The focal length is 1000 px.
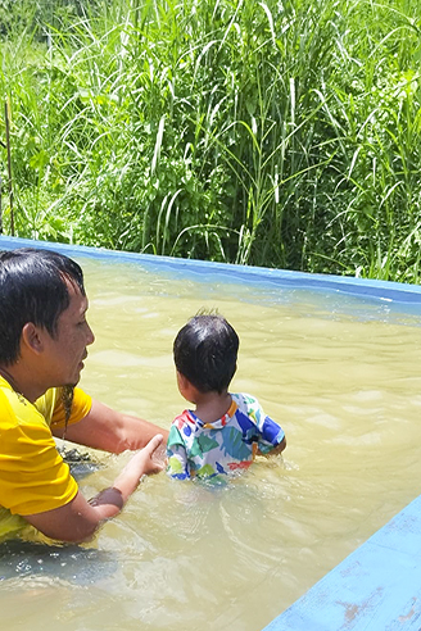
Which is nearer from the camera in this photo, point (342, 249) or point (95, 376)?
point (95, 376)

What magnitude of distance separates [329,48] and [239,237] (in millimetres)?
1207

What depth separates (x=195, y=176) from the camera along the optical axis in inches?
240

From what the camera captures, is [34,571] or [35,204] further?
[35,204]

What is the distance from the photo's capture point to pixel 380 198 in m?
5.88

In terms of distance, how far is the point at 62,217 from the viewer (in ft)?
23.3

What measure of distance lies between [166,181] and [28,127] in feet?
8.20

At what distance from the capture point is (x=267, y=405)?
3.73m

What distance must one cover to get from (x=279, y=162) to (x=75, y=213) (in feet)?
5.69

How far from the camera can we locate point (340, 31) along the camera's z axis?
620 centimetres

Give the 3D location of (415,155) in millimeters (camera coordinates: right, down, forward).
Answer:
(1131, -876, 5819)

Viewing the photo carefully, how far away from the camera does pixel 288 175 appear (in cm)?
609

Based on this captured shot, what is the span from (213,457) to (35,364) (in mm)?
835

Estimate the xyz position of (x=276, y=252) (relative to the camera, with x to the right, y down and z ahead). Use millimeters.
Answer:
(402, -383, 6322)

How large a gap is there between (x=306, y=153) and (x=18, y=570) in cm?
406

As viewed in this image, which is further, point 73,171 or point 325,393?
point 73,171

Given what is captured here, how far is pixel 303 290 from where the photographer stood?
5353mm

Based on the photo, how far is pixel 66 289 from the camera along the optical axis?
2.37 m

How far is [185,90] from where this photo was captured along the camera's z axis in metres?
6.07

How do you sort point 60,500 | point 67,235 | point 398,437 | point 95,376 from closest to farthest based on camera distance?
1. point 60,500
2. point 398,437
3. point 95,376
4. point 67,235

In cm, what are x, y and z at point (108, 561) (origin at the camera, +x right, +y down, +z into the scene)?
(-26, 62, 249)

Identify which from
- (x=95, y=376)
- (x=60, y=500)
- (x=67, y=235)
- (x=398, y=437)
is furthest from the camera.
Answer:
(x=67, y=235)

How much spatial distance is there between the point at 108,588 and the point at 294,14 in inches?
175
